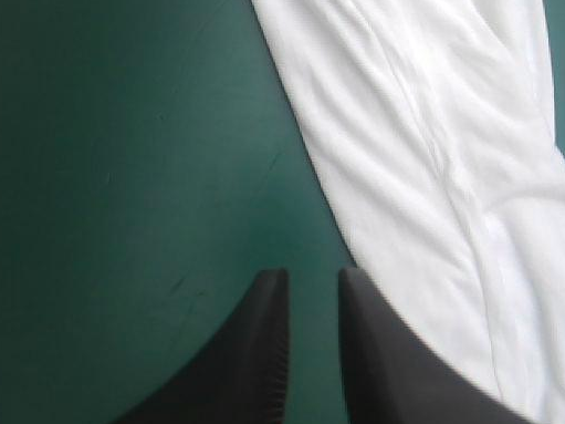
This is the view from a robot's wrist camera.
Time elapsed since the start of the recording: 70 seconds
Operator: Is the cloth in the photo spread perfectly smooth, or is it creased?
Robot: The cloth is creased, with several visible folds.
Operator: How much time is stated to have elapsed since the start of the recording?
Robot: The stated elapsed time is 70 seconds.
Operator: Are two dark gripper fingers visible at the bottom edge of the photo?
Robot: Yes, two are visible.
Operator: Estimate the left/right move needed to align the gripper with the spot at [436, 145]. Report lengths in m. Tell me briefly.
Robot: 0.073 m right or so.
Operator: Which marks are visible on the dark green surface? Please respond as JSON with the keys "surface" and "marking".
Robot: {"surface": "dark green", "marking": "small dark scuffs or scratches"}
Operator: How far is it, along the gripper's heading, from the fingertips to the spot at [436, 145]? Report lengths in m. Tell me briefly.
Robot: 0.186 m ahead.
